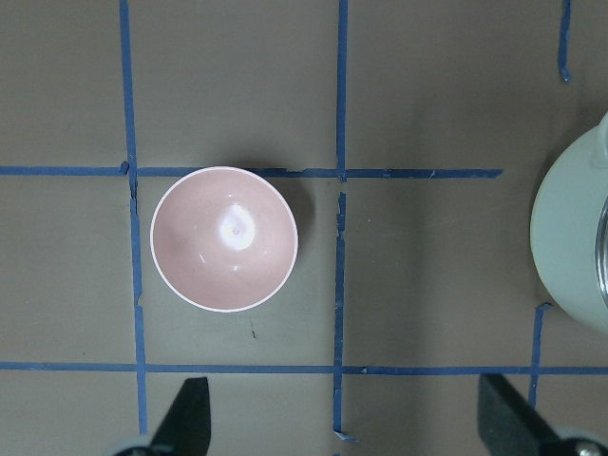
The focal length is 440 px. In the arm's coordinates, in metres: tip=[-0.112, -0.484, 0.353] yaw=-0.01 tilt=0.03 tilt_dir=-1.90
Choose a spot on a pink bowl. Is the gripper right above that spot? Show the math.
Pink bowl: pixel (224, 232)
Going straight down, the gripper lands at: (319, 238)
Gap right in the image ≈ -0.110 m
Gap up in the image ≈ 0.010 m
Image right, in the arm's axes = (cos(yaw), sin(yaw)) = (cos(-0.01), sin(-0.01)) = (1.000, -0.010)
Image up, in the arm's axes = (-sin(yaw), cos(yaw)) = (0.010, 1.000)
Move = gap right × image right + gap up × image up = -0.110 × (1.000, -0.010) + 0.010 × (0.010, 1.000) = (-0.110, 0.011) m
New position = tip + move = (-0.112, -0.484) + (-0.110, 0.011) = (-0.222, -0.473) m
Distance to move = √((-0.110)² + 0.011²) = 0.111 m
Lined up (within 0.02 m)? 0.111 ≥ 0.02, so no
